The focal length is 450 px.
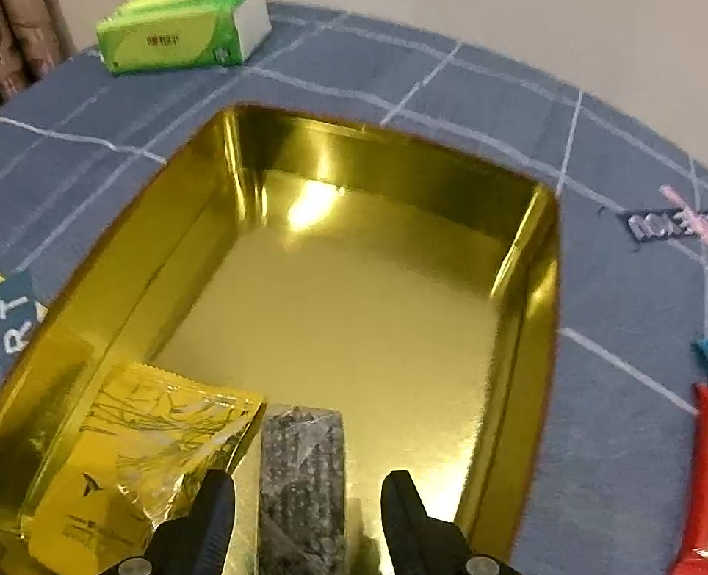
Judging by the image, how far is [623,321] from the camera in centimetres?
21.9

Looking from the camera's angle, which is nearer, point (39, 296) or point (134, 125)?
point (39, 296)

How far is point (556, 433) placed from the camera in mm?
179

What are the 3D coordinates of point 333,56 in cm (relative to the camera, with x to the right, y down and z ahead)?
(-1.2, -20.4, 36.1)

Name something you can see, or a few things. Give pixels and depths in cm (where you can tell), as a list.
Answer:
- open gold tin [548,337]: 15.2 cm
- grey clear-wrapped snack [302,500]
- green tissue pack [185,26]: 31.3 cm
- yellow packet [139,454]: 14.3 cm

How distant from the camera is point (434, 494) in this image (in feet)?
0.527

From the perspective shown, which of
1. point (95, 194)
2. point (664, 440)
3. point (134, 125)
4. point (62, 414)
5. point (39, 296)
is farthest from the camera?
point (134, 125)

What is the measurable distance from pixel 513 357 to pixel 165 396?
0.154 m

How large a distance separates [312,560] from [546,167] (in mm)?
281

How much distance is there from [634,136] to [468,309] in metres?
0.286

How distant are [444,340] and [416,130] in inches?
6.41

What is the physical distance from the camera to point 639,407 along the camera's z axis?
19.0 centimetres

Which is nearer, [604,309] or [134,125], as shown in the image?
[604,309]

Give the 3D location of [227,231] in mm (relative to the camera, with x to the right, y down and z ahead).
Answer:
(-65, -30, 230)

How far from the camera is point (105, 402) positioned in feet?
0.535

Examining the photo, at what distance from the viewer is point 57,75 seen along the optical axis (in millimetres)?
370

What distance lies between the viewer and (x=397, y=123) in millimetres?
301

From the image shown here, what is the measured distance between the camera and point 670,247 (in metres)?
0.261
